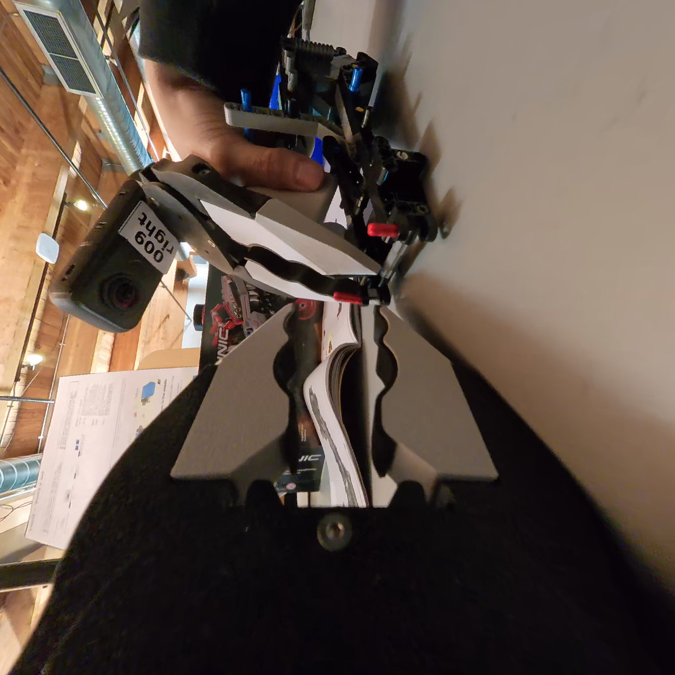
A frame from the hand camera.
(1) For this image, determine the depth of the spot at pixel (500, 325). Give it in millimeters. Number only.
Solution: 83
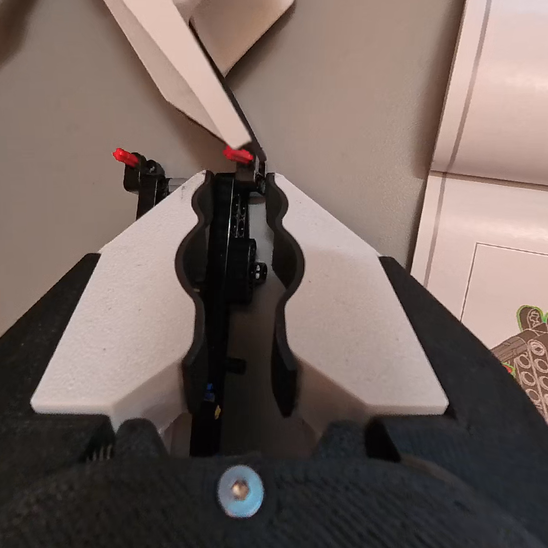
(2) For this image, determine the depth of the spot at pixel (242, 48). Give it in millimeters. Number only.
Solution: 142
